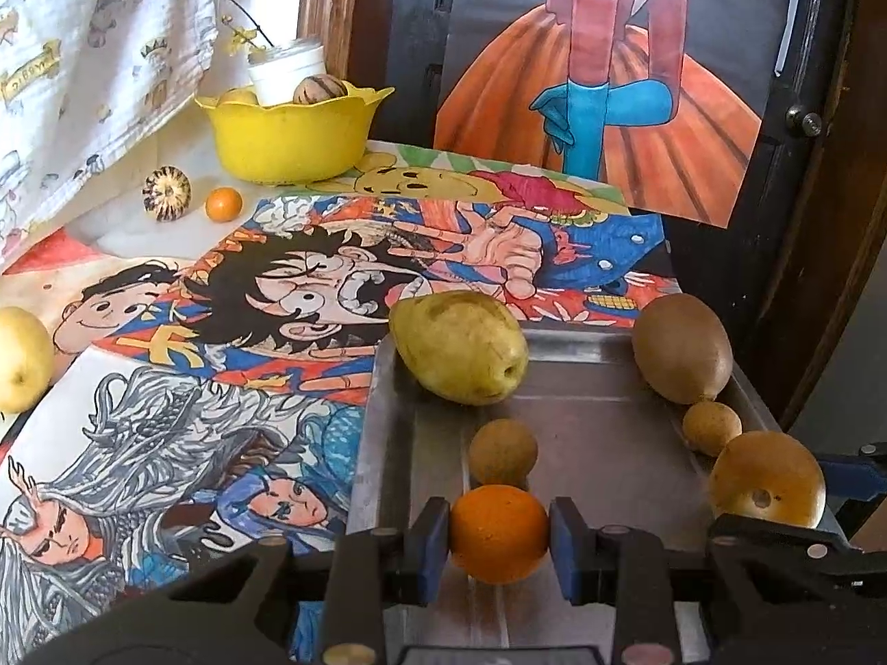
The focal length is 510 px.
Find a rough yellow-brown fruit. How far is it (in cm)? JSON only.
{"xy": [766, 474], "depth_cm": 16.6}
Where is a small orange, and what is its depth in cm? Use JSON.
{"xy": [496, 524], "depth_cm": 13.4}
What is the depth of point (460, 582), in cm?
16.7
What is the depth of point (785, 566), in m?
0.076
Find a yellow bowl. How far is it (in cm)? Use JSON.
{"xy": [264, 144], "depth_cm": 41.7}
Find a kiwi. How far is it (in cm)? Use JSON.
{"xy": [683, 351], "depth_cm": 24.3}
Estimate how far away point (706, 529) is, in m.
0.196
